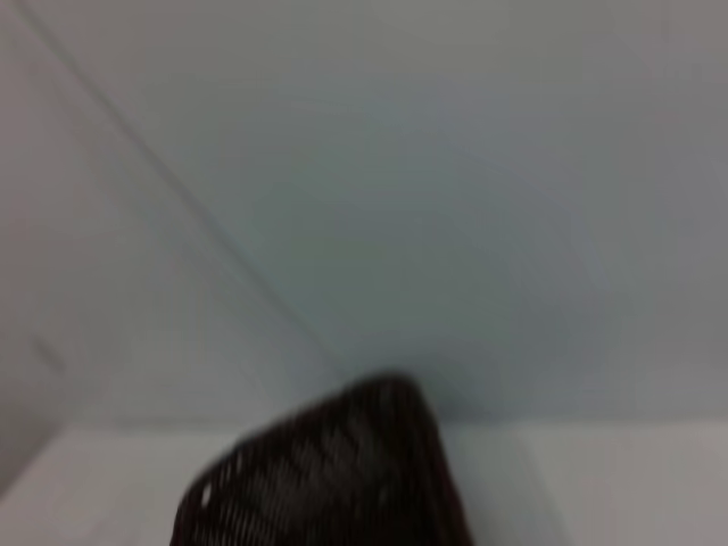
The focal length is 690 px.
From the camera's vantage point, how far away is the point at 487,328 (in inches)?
19.55

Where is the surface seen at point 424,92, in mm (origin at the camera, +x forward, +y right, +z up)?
(386, 30, 102)

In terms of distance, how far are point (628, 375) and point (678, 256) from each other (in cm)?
11.8

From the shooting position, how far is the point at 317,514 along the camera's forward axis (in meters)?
0.580

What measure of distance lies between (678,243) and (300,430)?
319 mm

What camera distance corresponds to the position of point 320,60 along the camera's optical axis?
39.1cm

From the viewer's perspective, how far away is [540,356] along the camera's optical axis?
503 mm

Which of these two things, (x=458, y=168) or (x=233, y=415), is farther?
(x=233, y=415)

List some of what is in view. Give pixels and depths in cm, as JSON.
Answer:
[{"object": "black basket", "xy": [331, 479], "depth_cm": 57.4}]

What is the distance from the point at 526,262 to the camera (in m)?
0.449

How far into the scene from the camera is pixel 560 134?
14.98 inches

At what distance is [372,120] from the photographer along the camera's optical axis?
1.336 feet

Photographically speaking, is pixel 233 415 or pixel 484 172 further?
pixel 233 415

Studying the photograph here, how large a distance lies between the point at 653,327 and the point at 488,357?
11.9cm

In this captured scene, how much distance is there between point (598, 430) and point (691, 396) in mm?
84

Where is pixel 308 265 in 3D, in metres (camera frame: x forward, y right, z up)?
(0.510, -0.047, 0.007)

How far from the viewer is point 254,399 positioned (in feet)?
2.217
